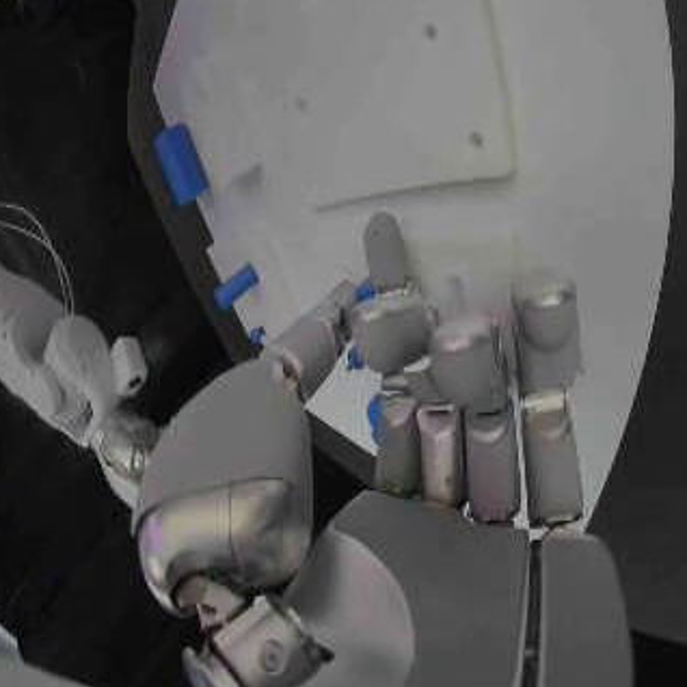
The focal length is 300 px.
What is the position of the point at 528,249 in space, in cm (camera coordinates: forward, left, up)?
(9.1, -6.8, 2.7)

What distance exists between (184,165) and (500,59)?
25.5 cm

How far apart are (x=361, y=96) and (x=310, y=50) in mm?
33

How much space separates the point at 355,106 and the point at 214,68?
0.13m

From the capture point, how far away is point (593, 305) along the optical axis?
8.2 cm

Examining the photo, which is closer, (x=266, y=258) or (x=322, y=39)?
(x=322, y=39)

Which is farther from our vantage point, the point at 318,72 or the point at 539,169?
the point at 318,72

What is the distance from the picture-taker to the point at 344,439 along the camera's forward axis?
0.36m

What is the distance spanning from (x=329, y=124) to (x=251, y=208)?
118 millimetres

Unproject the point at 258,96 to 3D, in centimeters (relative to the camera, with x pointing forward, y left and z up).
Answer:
(14.3, 5.3, 11.4)

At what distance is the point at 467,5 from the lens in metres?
0.06

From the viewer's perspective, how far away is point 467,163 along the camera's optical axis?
0.08 meters

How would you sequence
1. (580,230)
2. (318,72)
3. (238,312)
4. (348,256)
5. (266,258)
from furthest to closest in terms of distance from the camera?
(238,312)
(266,258)
(348,256)
(318,72)
(580,230)

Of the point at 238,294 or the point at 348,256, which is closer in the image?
the point at 348,256

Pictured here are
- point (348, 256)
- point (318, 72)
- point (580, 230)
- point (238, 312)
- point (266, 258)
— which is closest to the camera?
point (580, 230)

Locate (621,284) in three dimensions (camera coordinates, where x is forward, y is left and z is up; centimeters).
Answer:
(7.1, -9.6, 1.5)

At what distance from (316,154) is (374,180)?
0.04 m

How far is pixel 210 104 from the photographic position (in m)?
0.18

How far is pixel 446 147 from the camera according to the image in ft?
0.28

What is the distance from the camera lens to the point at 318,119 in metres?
0.12

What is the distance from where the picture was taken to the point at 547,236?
3.29 inches

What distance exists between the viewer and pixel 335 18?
85 mm

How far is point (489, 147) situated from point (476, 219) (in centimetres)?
2.7
